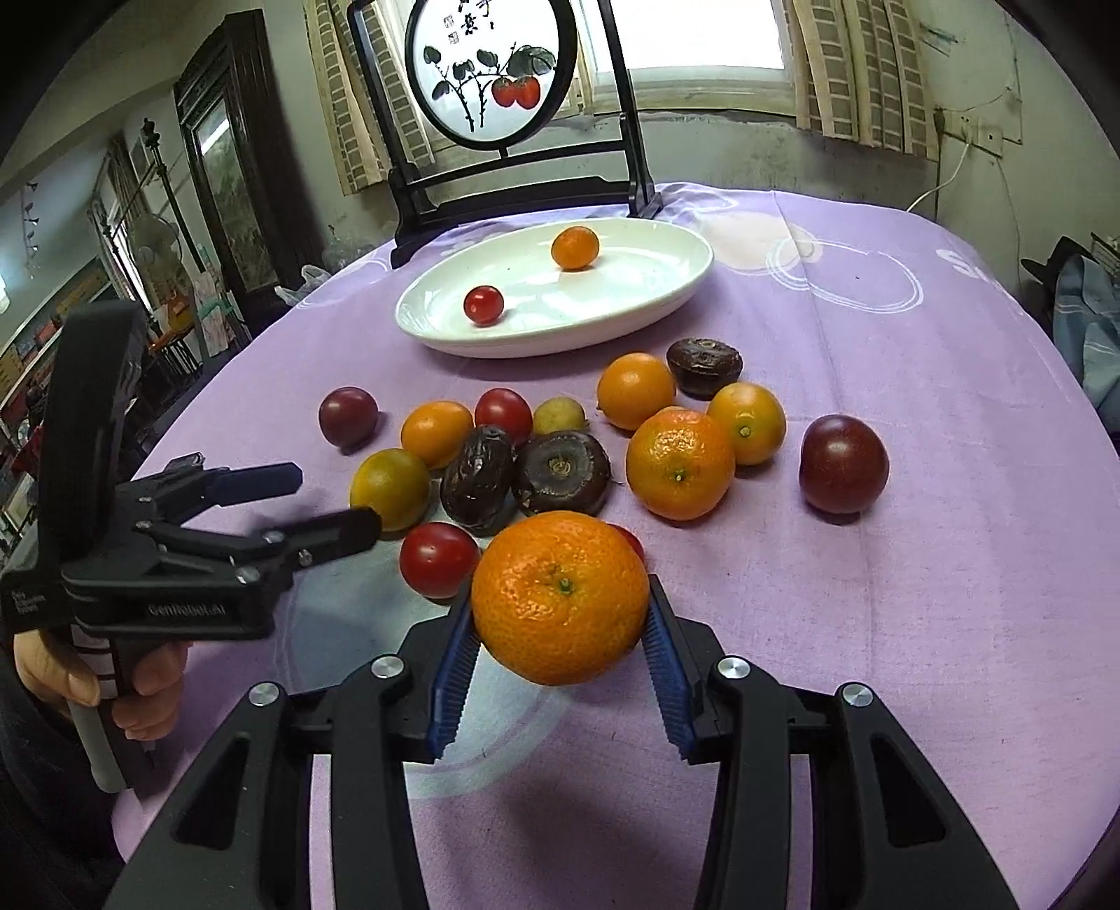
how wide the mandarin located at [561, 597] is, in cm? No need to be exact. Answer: 4 cm
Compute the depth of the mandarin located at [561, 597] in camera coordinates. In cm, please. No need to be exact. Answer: 9 cm
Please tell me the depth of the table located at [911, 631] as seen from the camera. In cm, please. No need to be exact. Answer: 11 cm
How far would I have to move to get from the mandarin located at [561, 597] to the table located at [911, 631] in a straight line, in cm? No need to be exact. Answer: 14 cm
